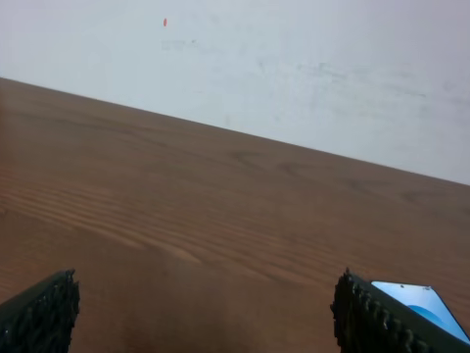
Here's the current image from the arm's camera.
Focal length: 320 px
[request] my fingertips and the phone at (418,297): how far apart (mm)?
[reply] approximately 326 mm
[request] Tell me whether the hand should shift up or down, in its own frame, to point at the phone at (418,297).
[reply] down
